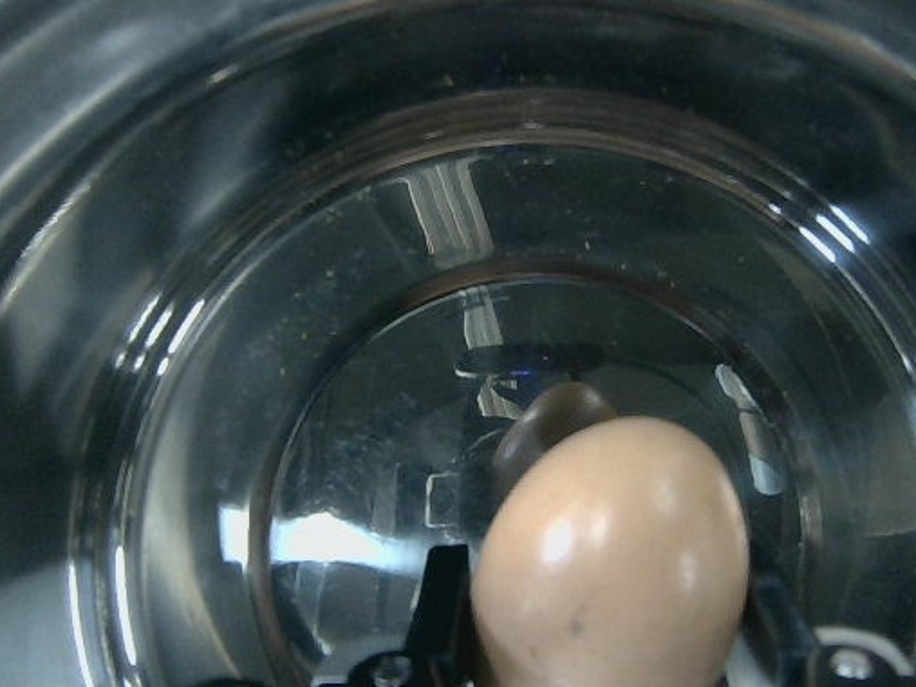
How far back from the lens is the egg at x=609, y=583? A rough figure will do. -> The depth is 124 millimeters.
